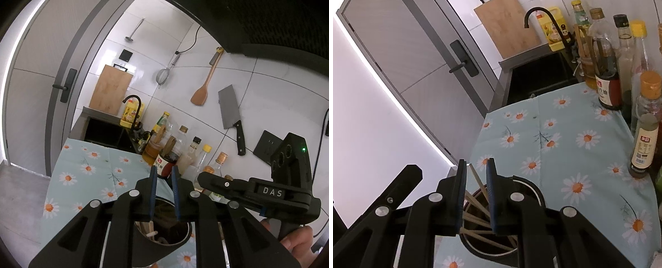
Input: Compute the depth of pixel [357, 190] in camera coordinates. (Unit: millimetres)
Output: 932 mm.
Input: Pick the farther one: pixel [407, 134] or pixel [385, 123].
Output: I'd go with pixel [407, 134].
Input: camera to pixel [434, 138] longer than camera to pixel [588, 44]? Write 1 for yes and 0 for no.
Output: 1
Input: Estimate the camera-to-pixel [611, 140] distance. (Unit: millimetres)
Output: Maybe 340 mm.
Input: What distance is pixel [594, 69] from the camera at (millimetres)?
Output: Roughly 370 mm.
